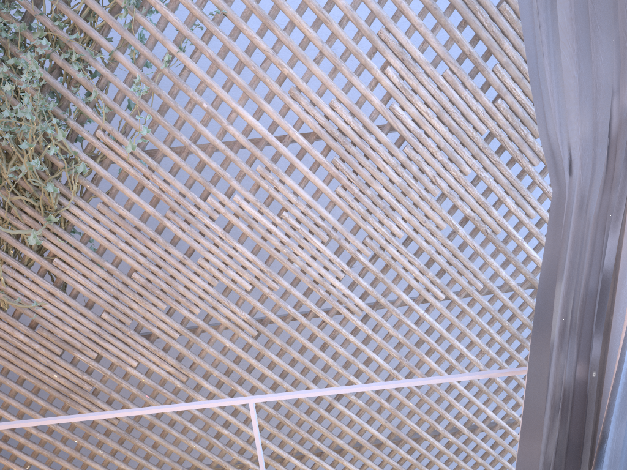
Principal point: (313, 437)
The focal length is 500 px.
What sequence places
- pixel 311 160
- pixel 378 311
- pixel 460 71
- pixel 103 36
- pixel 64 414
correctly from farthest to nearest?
pixel 378 311 → pixel 311 160 → pixel 64 414 → pixel 460 71 → pixel 103 36

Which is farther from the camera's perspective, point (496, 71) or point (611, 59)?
point (496, 71)

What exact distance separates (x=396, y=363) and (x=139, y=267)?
2.14m

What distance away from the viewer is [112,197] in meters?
2.21

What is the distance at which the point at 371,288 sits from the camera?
2446mm

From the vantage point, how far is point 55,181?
6.93 feet

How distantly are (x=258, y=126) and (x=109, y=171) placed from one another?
5.54 feet

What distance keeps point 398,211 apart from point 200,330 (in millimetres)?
1092

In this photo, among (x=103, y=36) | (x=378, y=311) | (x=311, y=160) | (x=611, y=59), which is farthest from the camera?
(x=378, y=311)

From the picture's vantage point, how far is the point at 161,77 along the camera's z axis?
207 cm

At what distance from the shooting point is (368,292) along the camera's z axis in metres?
2.46

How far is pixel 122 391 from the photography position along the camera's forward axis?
12.9 ft

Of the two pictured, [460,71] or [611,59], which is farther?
[460,71]

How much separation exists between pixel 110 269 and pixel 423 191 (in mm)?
1463

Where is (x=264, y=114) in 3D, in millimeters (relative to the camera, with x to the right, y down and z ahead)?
(-312, -2046, 3193)

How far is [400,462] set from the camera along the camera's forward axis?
292cm

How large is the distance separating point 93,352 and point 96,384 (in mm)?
158

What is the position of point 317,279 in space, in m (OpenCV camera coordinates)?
(0.02, -0.75, 2.40)

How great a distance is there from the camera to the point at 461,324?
2574 mm

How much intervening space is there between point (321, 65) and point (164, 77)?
3.19ft

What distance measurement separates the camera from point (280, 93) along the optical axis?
2.08 m

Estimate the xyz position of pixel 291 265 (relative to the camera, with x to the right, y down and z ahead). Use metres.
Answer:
(-0.10, -0.80, 2.36)

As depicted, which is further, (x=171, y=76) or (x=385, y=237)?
(x=385, y=237)
